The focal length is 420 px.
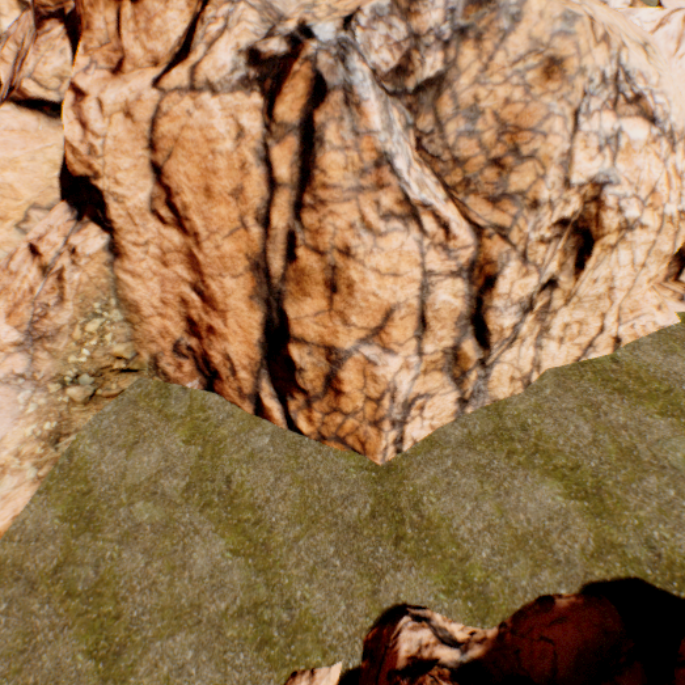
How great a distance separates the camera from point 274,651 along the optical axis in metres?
7.42

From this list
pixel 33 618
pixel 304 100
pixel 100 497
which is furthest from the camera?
pixel 100 497

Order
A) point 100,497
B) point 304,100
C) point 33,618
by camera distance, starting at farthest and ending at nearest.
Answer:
point 100,497, point 33,618, point 304,100

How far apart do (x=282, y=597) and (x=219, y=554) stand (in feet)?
5.32

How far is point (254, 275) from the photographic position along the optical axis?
29.6 ft

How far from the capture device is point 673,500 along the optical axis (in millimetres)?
7933

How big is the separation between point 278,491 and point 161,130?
26.1 ft

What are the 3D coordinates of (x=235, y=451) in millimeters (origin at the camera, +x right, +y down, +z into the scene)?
(-2560, 2613, 10069)

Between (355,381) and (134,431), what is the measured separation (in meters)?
5.97

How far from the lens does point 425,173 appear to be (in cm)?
819

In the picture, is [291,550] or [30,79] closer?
[291,550]

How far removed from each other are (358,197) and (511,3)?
4.34m

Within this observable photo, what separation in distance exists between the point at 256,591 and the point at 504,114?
33.3 feet

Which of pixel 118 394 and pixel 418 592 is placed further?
pixel 118 394

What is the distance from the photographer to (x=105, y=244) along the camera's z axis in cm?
989

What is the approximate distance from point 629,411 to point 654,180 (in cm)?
491

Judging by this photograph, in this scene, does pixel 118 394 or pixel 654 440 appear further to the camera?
pixel 118 394

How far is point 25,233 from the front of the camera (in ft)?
37.9

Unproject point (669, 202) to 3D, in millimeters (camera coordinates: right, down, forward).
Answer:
(6912, -2948, 8702)

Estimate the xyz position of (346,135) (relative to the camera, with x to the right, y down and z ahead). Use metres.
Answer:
(0.08, -3.62, 7.42)

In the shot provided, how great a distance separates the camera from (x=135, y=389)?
11482 millimetres

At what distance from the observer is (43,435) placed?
403 inches

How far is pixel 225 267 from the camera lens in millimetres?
9277
